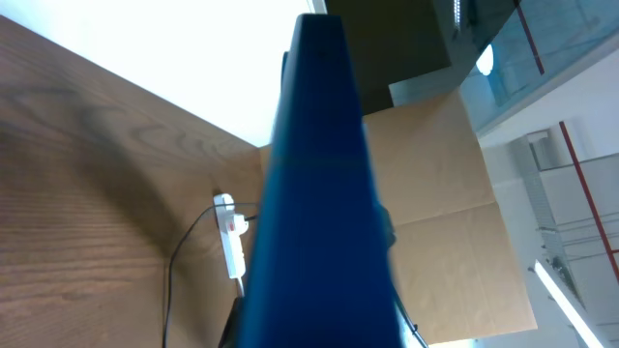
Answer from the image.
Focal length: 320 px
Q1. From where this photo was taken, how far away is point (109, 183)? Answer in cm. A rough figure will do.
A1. 47 centimetres

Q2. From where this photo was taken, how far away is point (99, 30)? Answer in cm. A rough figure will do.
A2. 44 centimetres

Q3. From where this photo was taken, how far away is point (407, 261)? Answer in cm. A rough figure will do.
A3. 107 centimetres

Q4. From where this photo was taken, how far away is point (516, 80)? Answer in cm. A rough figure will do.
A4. 296 centimetres

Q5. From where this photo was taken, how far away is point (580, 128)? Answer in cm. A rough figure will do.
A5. 264 centimetres

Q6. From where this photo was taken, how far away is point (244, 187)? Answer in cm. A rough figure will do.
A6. 100 centimetres

